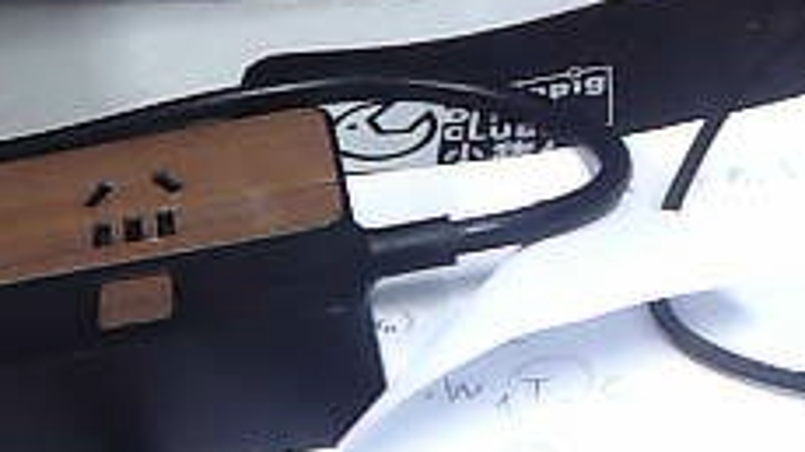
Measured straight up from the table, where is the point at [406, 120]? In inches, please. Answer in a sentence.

The point at [406, 120] is 0.0 inches above the table.

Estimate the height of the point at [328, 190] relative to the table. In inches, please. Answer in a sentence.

The point at [328, 190] is 1.3 inches above the table.

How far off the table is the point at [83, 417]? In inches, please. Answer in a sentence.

Relative to the table, the height of the point at [83, 417] is 0.7 inches.

